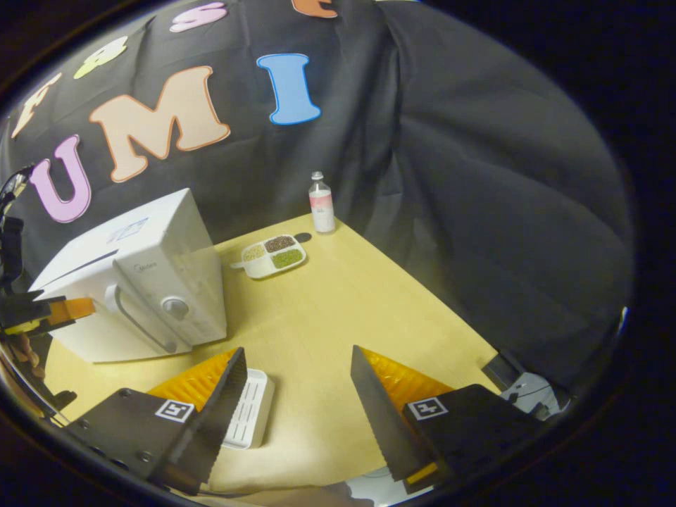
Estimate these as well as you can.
How far from the camera would you say pixel (281, 406) is? Say it as you would aloud.
twenty-five centimetres
How much is the distance from pixel (282, 209) to pixel (267, 210)? Say it as you would aloud.
five centimetres
in the picture how much farther away pixel (189, 226) is than pixel (340, 394)
Say it as you would aloud.
eight centimetres
What depth would a depth sensor at the camera report for pixel (282, 209)? Say it as you would aloud.
sixty-nine centimetres
Please estimate how far pixel (340, 394) lies from pixel (281, 406). Say it as you would aloud.
nine centimetres
Quick one: depth of pixel (267, 210)? Say it as you would aloud.
sixty-seven centimetres
